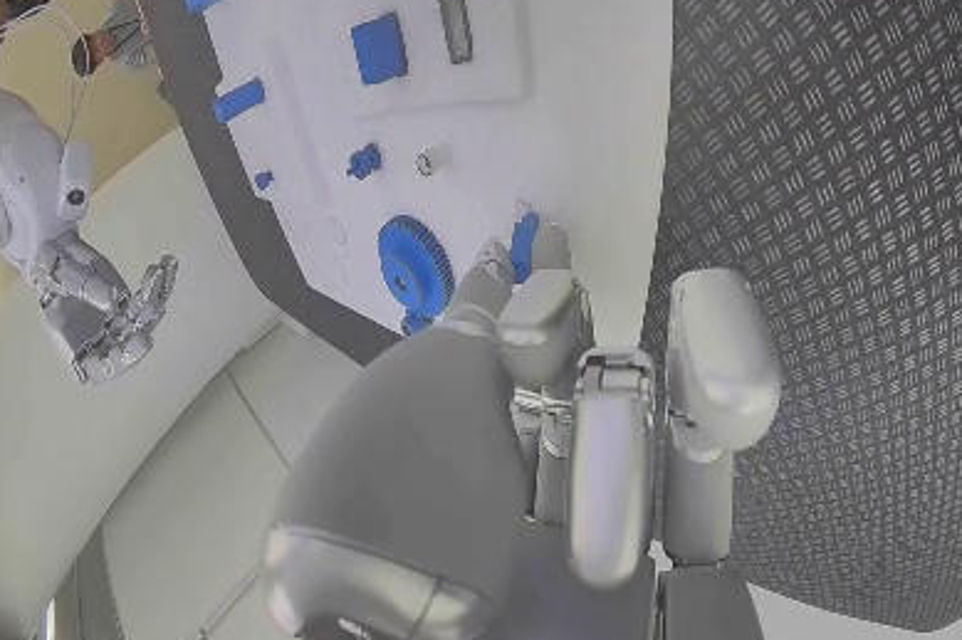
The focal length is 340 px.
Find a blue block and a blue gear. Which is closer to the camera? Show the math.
Blue block: at (379, 48), depth ~ 11.6 cm
Blue gear: at (416, 270), depth ~ 19.6 cm
Depths: 11.6 < 19.6
Answer: blue block
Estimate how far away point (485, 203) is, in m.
0.16
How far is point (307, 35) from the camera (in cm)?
15.6
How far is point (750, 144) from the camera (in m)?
0.09
